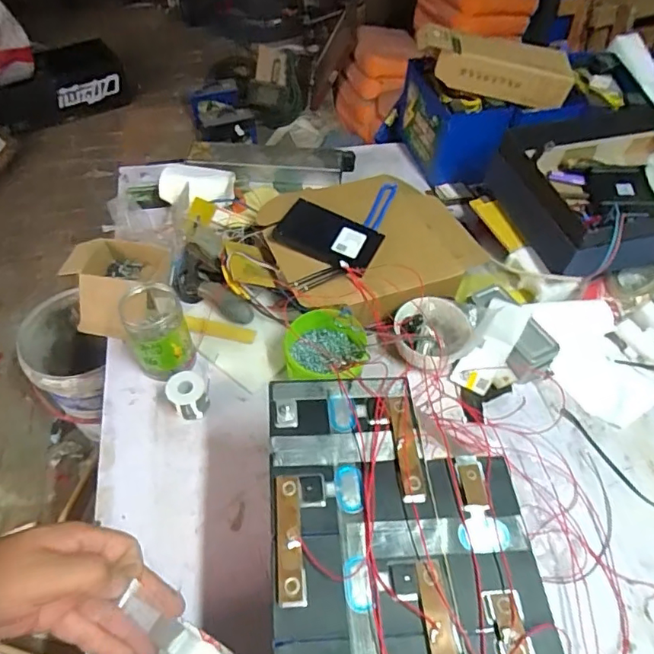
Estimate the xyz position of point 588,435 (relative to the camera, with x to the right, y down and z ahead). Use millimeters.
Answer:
(371, 154, 759)

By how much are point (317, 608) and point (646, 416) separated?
1.968 feet

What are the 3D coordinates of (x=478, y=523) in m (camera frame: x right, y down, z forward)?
(0.136, 0.177, 0.473)

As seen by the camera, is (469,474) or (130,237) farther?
(130,237)

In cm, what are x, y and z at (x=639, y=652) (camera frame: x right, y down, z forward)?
(34.7, 36.2, 58.6)

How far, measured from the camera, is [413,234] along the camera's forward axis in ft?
2.989

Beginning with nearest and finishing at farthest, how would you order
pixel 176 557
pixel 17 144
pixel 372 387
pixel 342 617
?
pixel 342 617, pixel 372 387, pixel 176 557, pixel 17 144

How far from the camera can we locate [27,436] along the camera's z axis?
1538 millimetres

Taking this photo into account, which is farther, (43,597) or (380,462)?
(380,462)

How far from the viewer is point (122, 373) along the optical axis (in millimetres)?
802

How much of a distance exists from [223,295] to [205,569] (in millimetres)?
411

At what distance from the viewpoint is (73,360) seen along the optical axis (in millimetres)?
1552

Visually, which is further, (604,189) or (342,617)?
(604,189)

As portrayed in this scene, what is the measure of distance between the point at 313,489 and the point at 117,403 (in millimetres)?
412

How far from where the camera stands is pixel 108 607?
392 mm

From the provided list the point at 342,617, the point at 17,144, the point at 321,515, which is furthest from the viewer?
the point at 17,144

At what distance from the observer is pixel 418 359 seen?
2.549 ft

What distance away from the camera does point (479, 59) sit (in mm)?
950

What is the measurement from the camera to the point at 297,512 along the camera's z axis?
0.459 metres

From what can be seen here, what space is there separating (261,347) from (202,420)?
0.148 metres

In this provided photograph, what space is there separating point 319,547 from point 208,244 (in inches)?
21.22

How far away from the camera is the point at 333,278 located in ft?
2.676

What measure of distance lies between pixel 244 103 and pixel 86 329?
1838 mm
